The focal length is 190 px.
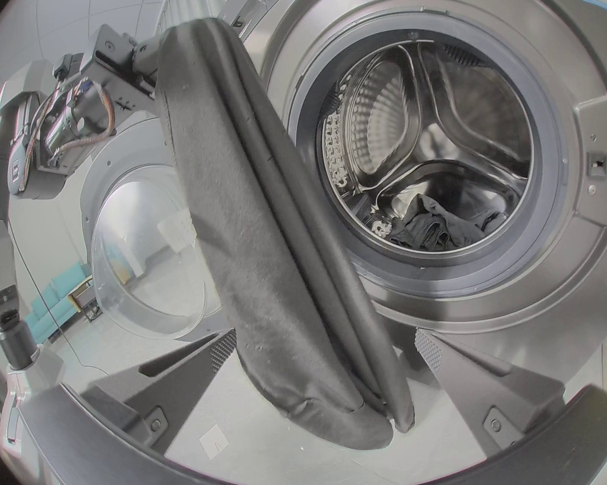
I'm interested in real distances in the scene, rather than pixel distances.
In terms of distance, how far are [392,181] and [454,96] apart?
0.254 meters

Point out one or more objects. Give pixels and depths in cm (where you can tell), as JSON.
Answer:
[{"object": "cloth", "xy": [283, 283]}, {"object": "drum", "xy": [424, 142], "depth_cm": 33.7}]

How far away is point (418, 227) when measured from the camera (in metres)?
0.311

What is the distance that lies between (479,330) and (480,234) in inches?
7.32

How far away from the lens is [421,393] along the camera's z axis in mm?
314

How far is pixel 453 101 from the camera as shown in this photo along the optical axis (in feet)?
0.831

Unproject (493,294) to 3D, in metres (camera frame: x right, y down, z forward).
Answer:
(0.212, 0.062, 0.151)

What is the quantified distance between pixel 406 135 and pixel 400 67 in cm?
15.7

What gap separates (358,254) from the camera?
0.980ft

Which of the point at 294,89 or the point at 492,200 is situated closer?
the point at 294,89

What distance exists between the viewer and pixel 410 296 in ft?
0.808

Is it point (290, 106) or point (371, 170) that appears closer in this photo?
point (290, 106)

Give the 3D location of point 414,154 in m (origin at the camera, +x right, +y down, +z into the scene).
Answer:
(0.251, -0.203, 0.369)

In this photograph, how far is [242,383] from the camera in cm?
51.9

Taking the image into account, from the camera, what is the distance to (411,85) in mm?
294

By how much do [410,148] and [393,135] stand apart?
5.6 centimetres

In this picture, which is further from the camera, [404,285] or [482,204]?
[482,204]

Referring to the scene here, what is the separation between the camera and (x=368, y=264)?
28.6 centimetres
